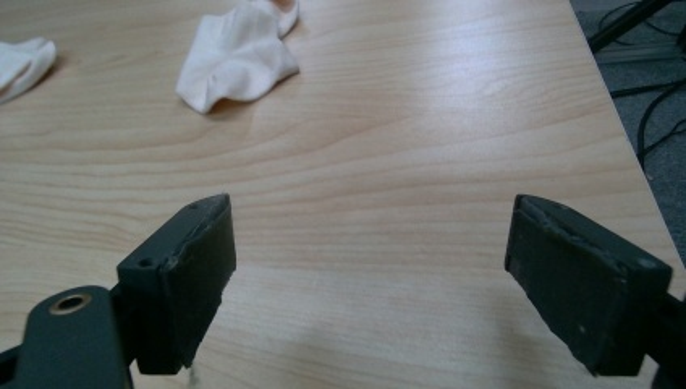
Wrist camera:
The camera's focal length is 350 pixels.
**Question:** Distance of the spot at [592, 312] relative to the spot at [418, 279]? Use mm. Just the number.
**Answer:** 61

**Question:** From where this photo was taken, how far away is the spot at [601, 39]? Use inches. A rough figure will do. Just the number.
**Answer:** 47

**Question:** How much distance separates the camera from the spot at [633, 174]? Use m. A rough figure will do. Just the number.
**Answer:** 0.13

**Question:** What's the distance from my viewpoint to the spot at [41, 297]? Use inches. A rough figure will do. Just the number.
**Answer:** 6

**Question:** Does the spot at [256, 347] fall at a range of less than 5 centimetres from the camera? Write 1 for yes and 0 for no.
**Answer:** 0

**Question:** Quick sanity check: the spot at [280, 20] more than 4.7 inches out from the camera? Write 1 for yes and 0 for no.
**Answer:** 1

